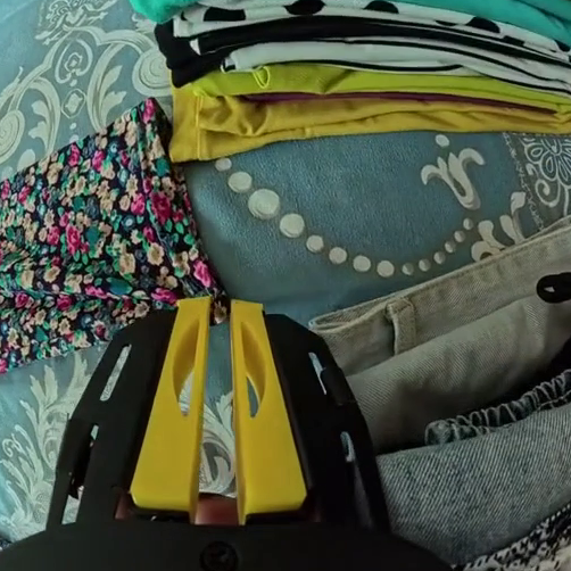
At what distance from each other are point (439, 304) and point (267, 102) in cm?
15.1

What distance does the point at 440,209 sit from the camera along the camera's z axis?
194 mm

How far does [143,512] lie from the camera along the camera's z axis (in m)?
0.050

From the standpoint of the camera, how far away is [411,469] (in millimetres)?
68

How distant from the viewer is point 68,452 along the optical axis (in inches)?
2.17

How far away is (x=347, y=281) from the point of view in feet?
0.622

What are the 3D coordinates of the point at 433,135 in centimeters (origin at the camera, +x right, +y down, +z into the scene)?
(10.4, -10.1, 19.8)

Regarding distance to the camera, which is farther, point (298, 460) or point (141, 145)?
point (141, 145)

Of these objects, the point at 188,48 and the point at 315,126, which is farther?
the point at 315,126

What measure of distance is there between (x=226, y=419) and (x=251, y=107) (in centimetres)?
18.9

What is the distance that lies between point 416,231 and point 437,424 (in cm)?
12.2

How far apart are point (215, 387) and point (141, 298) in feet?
0.236

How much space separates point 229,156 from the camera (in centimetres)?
19.7

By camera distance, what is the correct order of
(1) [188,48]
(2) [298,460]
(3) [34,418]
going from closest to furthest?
(2) [298,460] → (1) [188,48] → (3) [34,418]

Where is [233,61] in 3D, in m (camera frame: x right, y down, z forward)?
(-0.023, -0.123, 0.151)

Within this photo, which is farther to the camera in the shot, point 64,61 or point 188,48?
point 64,61

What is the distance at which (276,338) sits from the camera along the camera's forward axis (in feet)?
0.322

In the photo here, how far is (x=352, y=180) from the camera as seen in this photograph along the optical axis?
0.639 ft

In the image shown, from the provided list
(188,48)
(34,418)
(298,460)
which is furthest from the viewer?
(34,418)

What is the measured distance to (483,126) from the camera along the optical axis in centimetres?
19.4

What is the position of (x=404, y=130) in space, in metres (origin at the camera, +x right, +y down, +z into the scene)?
(0.081, -0.102, 0.195)

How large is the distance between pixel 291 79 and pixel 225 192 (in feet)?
0.258

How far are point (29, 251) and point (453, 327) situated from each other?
287mm
